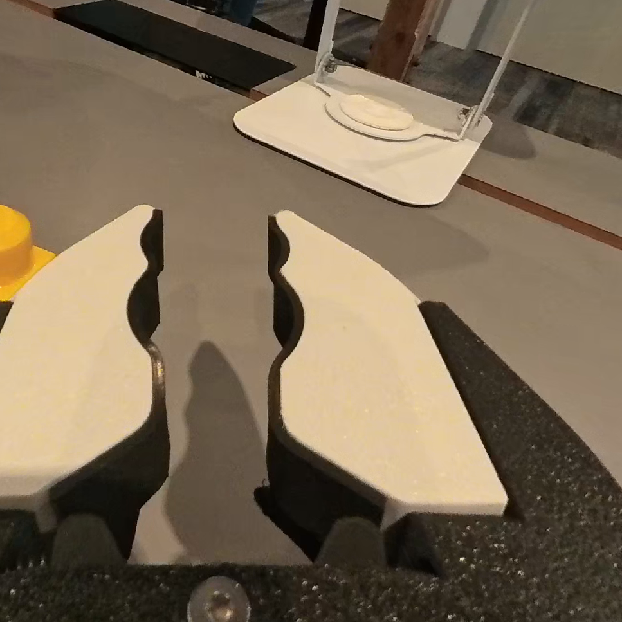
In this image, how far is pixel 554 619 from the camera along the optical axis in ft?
0.198

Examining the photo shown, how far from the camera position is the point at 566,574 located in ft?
0.210

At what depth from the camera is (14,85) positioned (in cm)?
34.2

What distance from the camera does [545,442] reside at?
0.254ft

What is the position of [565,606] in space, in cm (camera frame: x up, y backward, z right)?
(-2.8, -6.2, 2.4)

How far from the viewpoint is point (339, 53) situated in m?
2.851

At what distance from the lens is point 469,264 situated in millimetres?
321

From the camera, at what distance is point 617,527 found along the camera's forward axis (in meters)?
0.070

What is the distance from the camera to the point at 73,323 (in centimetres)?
8.2

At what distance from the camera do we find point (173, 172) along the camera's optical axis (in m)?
0.313
